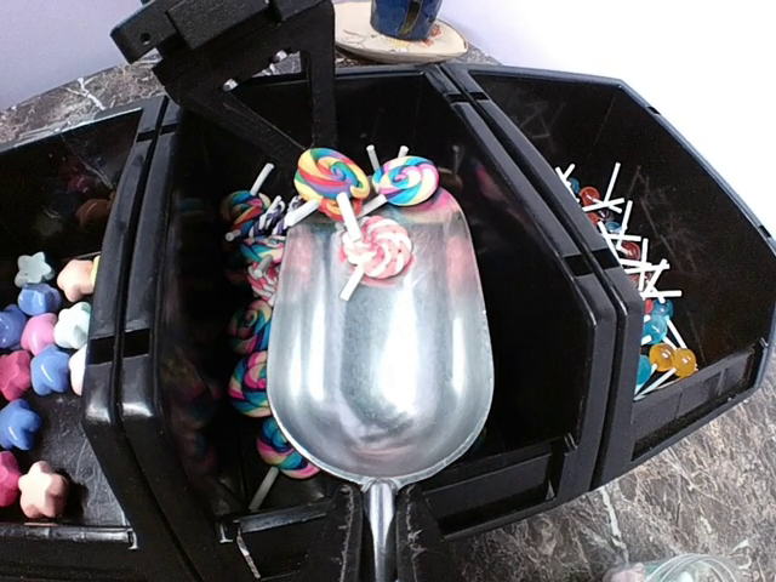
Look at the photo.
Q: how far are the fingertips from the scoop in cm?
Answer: The fingertips are 3.3 cm from the scoop.
